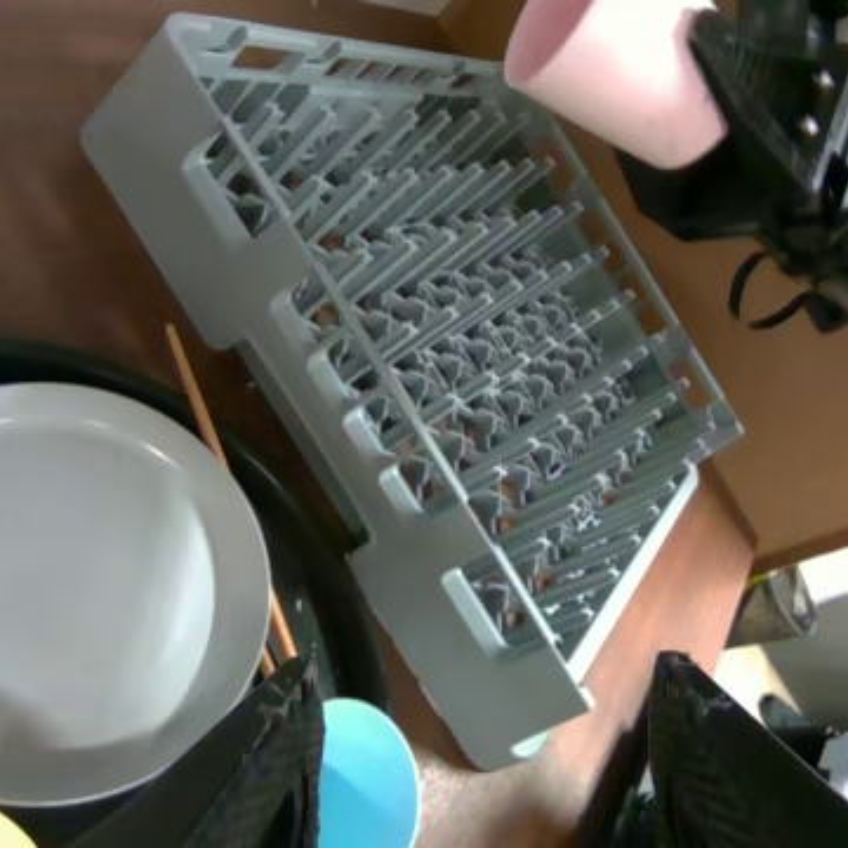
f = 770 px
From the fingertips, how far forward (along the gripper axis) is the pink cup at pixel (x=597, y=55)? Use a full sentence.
To be level with the pink cup at pixel (x=597, y=55), the gripper must still advance 0.232 meters.
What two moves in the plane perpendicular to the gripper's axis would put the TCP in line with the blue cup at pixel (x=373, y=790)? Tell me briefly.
You'd move 0.054 meters left and 0.233 meters down.
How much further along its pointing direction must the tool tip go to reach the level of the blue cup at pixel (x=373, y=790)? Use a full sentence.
Along where the gripper points, the separation between its tips and the blue cup at pixel (x=373, y=790) is 0.170 meters.
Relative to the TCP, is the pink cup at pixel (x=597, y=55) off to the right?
yes
